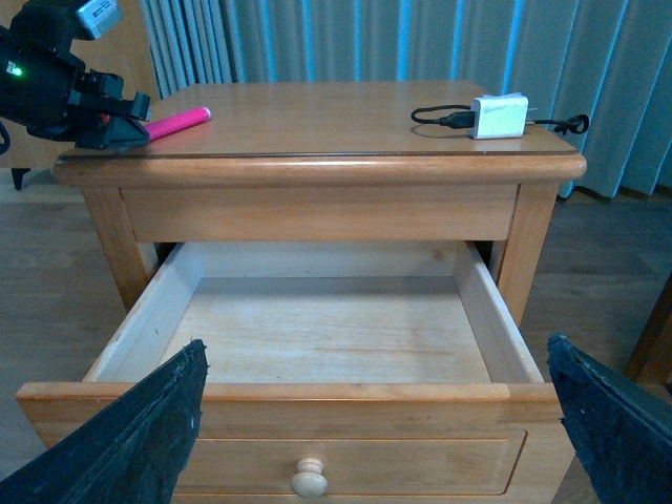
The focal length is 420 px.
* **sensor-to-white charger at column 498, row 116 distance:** 389 mm
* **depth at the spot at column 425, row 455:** 289 mm
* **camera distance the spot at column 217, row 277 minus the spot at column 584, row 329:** -403 mm
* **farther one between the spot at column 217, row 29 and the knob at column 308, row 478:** The spot at column 217, row 29
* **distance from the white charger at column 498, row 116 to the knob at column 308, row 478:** 346 mm
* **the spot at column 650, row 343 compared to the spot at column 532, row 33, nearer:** The spot at column 650, row 343
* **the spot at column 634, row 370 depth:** 728 mm
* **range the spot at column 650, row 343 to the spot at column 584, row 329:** 262 mm
